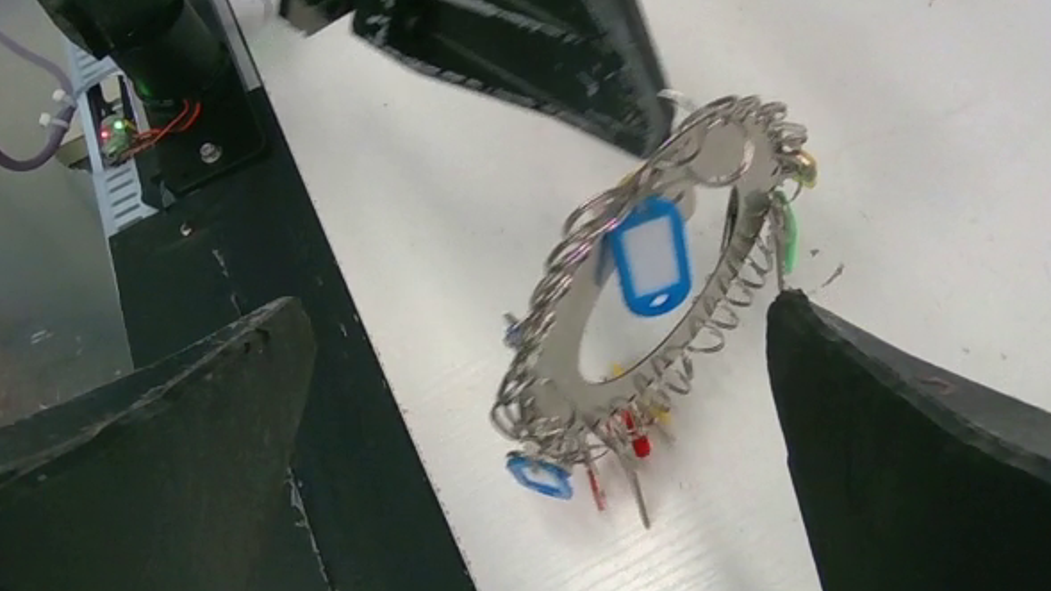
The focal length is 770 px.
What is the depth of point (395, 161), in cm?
48.2
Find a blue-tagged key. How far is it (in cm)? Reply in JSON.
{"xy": [650, 250], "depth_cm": 21.7}
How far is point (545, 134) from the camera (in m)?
0.477
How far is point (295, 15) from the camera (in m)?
0.185
